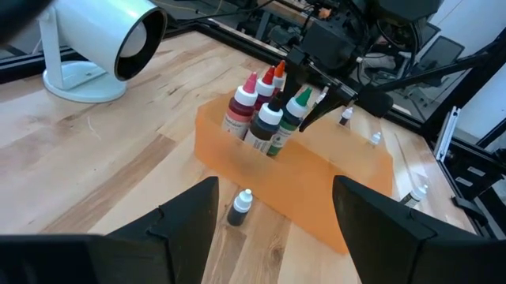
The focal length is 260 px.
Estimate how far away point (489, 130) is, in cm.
277.8
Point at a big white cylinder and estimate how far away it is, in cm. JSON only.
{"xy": [99, 23], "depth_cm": 29.2}
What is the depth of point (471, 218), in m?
0.486
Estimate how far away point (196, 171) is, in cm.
33.8
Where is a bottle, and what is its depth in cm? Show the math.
Pixel: (234, 125)
Opposite edges: (230, 99), (254, 107)
Span in pixels = sqrt((254 - 230)^2 + (107 - 99)^2) = 25 px
Physical span ≈ 3.3 cm
Distance from the camera = focal length * physical span / span in pixels = 260 * 3.3 / 25 = 34.3 cm
